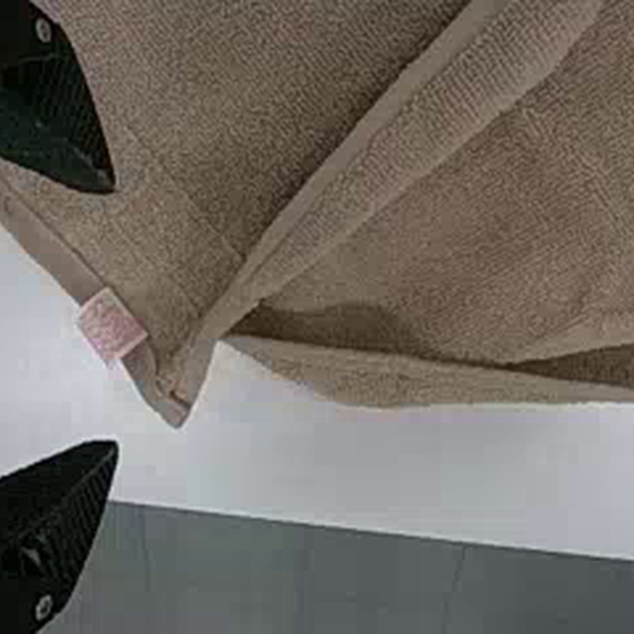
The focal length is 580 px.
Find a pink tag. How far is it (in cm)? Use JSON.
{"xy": [112, 326], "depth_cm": 24.1}
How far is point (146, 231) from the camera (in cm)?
23.2
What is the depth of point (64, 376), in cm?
28.3
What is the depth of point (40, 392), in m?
0.288
